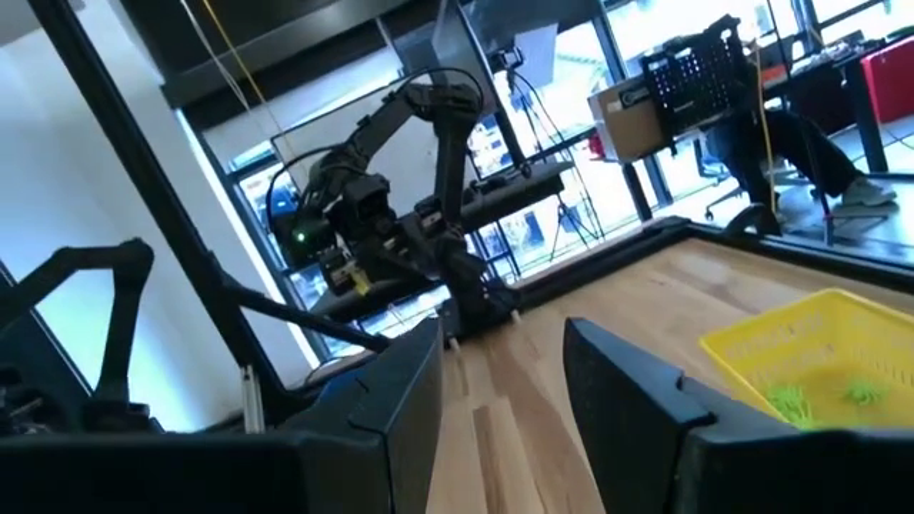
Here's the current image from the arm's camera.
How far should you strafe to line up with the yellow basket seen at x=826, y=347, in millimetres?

268 millimetres right

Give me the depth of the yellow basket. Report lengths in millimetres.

approx. 358 millimetres

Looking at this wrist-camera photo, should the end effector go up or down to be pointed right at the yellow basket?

down

